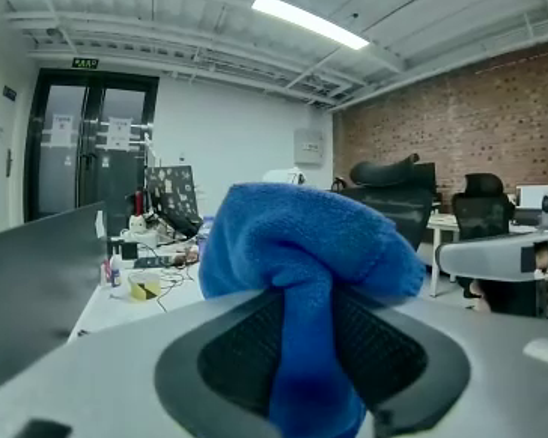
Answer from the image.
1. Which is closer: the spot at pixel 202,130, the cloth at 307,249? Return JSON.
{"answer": "cloth at 307,249"}
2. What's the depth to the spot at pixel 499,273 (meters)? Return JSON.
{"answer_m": 0.11}
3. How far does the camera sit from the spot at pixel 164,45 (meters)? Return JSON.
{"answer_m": 2.38}
